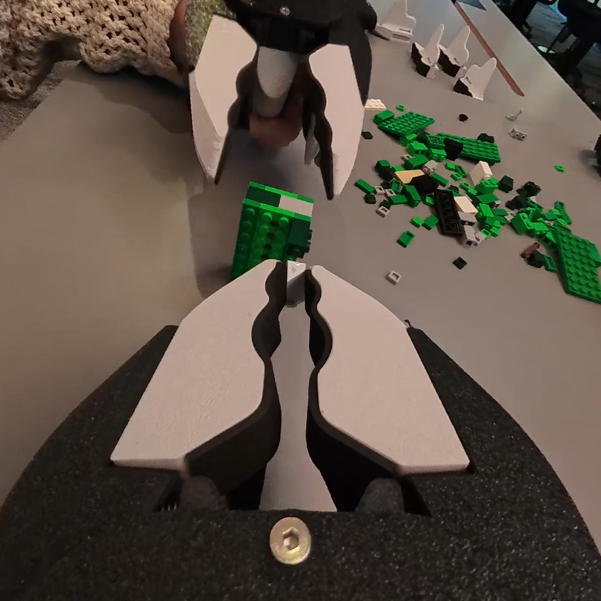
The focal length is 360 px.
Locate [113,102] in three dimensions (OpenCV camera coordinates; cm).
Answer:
(-15.1, -15.9, 28.0)

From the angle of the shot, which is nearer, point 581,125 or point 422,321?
point 422,321

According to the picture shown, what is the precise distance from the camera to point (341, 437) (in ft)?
0.22

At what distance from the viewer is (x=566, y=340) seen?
0.26 meters

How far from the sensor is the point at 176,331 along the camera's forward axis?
0.302 ft

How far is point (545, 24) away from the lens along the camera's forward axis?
162.24 inches

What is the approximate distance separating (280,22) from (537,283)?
26.1 cm

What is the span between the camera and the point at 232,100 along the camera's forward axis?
0.18m

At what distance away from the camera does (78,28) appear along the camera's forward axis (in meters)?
0.27

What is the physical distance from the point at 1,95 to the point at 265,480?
36.9cm

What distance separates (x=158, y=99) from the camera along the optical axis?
0.30 meters

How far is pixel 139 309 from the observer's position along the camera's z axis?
0.615 ft

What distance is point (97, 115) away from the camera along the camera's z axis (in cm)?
26.6

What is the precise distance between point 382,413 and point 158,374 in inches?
1.95

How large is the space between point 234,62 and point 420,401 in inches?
7.51

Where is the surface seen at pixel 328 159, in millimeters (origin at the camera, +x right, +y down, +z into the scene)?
(14, -74, 186)

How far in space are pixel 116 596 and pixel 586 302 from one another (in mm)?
352

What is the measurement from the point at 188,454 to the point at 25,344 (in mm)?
146

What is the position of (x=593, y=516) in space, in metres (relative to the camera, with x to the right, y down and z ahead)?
(0.150, 0.111, 0.188)
